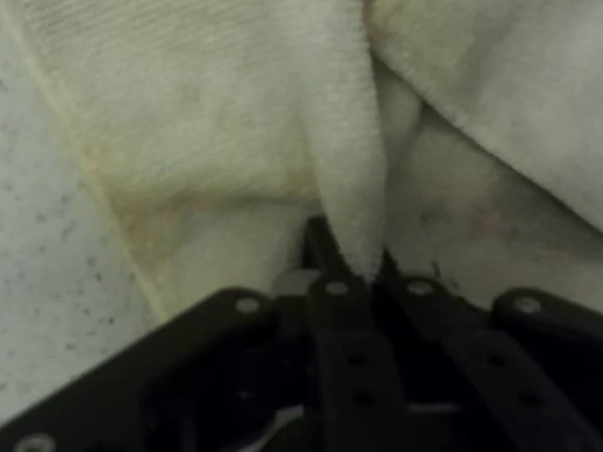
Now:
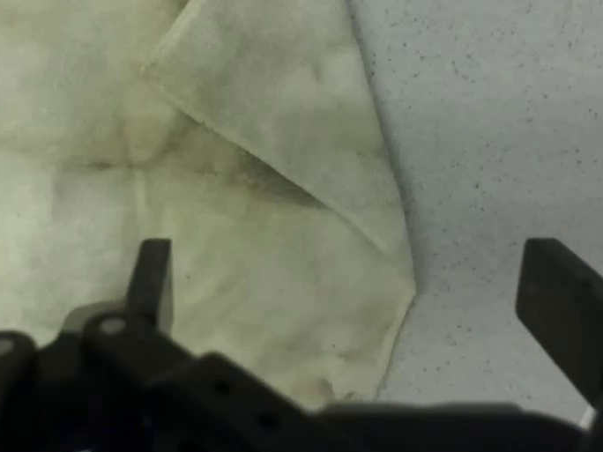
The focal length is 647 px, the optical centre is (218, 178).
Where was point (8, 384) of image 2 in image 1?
on the gripper
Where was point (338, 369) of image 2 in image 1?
out of view
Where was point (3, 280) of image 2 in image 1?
out of view
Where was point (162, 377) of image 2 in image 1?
on the gripper
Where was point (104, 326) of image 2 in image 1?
on the gripper
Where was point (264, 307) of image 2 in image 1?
out of view
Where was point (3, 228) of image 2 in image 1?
out of view
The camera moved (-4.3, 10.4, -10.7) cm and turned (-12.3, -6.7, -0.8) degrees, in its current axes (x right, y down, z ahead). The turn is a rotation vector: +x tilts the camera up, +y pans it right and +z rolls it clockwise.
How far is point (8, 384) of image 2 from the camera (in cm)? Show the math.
Match in image 1: it moves with the camera, so can't triangulate
Estimated depth ≈ 9.9 cm
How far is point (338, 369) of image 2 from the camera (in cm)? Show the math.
Match in image 1: out of view, so can't triangulate
Estimated depth ≈ 36.9 cm
